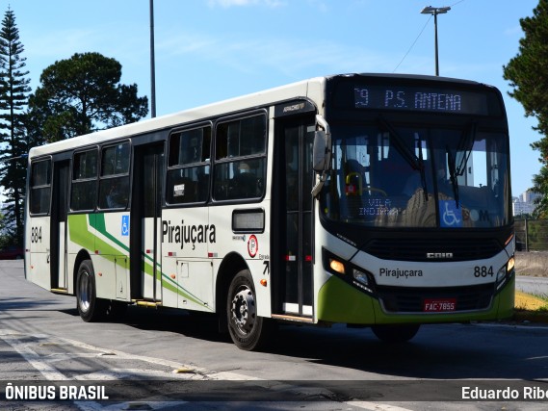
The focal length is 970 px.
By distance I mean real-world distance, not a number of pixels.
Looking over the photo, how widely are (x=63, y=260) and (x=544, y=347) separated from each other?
32.2ft

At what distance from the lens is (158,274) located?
573 inches

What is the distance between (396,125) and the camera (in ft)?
35.3

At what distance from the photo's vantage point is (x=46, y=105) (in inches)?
3004

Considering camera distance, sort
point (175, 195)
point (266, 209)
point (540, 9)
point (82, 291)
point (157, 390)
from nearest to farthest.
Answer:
1. point (157, 390)
2. point (266, 209)
3. point (175, 195)
4. point (82, 291)
5. point (540, 9)

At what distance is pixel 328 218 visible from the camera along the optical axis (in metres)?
10.4

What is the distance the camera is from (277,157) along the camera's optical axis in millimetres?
11422

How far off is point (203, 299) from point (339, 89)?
386 centimetres

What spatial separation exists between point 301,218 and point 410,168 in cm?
134

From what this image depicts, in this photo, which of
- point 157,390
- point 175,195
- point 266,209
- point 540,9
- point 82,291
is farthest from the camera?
point 540,9

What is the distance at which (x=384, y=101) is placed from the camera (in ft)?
35.5

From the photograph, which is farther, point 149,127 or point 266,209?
point 149,127

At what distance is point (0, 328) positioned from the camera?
1550 centimetres

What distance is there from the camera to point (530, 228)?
1496 inches

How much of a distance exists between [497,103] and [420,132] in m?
1.27

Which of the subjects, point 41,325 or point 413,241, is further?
point 41,325

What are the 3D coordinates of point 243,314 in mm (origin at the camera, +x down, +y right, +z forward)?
(1362, -386, 12108)

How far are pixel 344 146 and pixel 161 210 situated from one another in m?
4.75

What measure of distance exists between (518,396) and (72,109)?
2689 inches

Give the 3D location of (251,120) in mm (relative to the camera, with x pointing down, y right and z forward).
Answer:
(-1057, -276, 12069)

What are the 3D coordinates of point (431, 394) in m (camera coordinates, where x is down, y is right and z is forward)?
(1.71, 1.43, 8.78)

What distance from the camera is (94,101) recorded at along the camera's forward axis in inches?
2961

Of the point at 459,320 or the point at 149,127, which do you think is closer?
the point at 459,320
